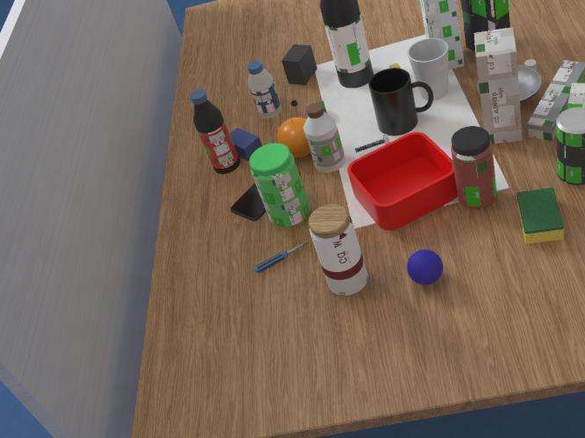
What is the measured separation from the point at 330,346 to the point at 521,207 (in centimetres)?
38.6

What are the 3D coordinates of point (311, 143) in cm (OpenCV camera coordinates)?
(3.5, -13.9, 144.6)

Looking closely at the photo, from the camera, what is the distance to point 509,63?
4.251ft

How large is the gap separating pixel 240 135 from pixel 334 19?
0.972 feet

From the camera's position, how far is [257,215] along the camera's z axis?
1.444 m

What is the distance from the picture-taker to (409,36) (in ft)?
5.723

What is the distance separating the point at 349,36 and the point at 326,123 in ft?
0.817

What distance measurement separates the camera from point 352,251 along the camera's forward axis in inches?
47.24

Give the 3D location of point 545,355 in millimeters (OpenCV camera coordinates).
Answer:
(357, 194, 1096)

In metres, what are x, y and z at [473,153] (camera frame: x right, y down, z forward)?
(0.286, -0.104, 1.229)

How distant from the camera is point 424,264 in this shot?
3.940 ft

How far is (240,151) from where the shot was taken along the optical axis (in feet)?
5.151

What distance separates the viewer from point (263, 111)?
1.649 metres

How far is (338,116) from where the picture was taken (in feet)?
5.246

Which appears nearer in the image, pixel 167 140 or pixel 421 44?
pixel 421 44

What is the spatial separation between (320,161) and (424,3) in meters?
0.371

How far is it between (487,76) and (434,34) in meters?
0.272

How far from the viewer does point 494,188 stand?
51.05 inches

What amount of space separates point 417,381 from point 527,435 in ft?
2.431
